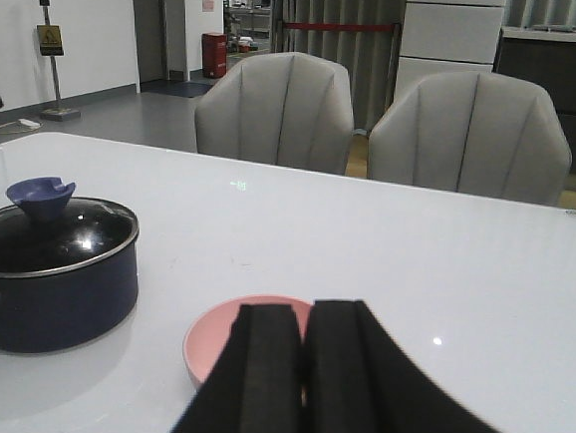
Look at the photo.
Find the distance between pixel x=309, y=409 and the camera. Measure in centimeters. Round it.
8 centimeters
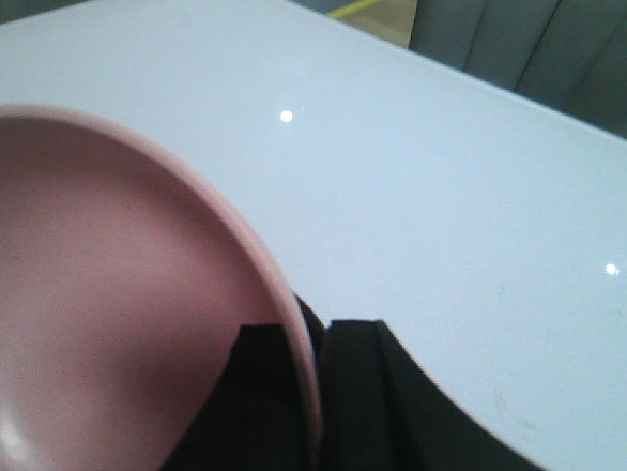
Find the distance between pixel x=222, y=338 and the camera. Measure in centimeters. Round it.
15 centimeters
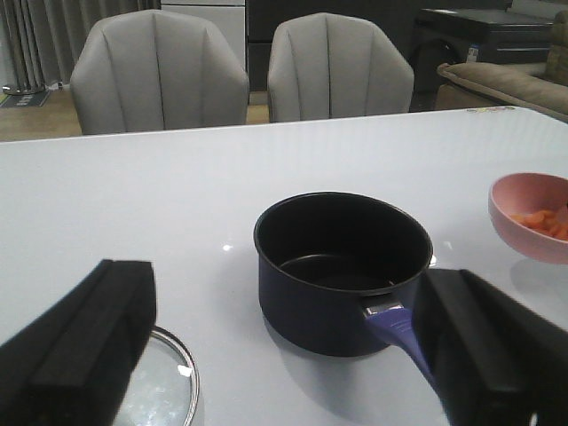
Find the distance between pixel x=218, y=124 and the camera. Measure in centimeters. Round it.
132 centimeters
